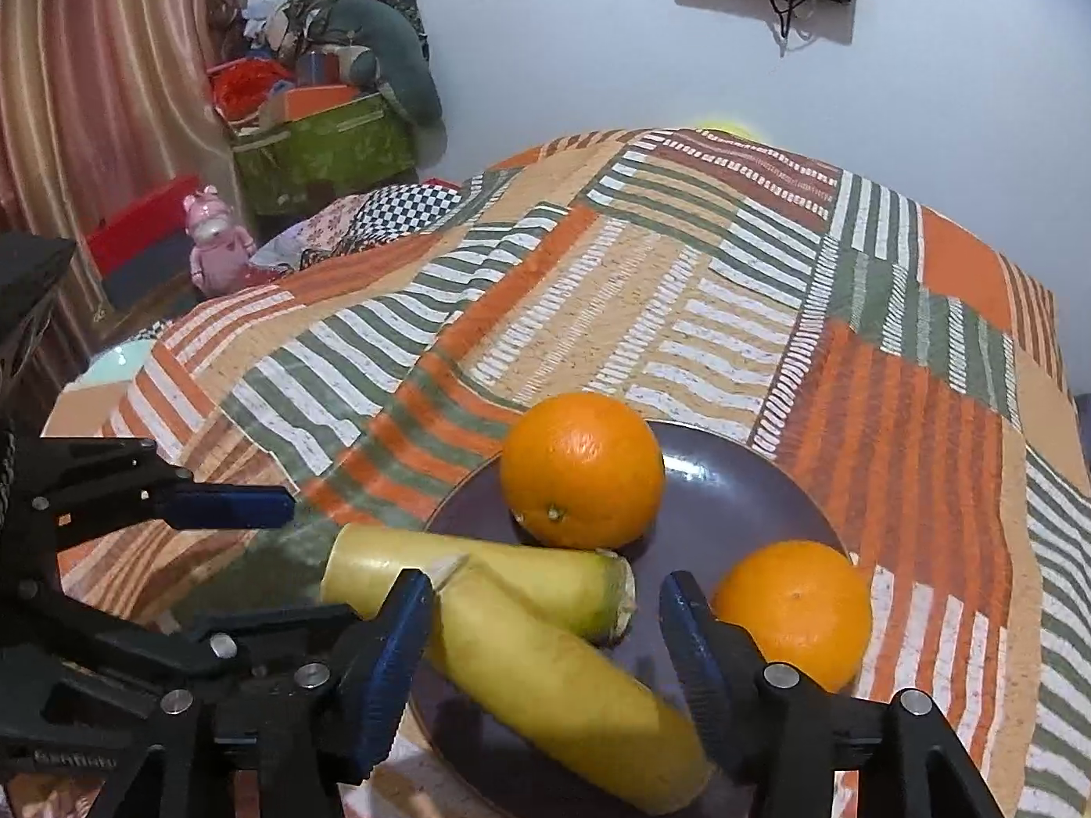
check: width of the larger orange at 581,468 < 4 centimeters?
No
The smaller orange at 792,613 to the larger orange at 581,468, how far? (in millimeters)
89 millimeters
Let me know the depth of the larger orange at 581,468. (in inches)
6.6 inches
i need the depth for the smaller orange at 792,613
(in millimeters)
141 millimeters
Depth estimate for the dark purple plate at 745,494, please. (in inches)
8.5 inches
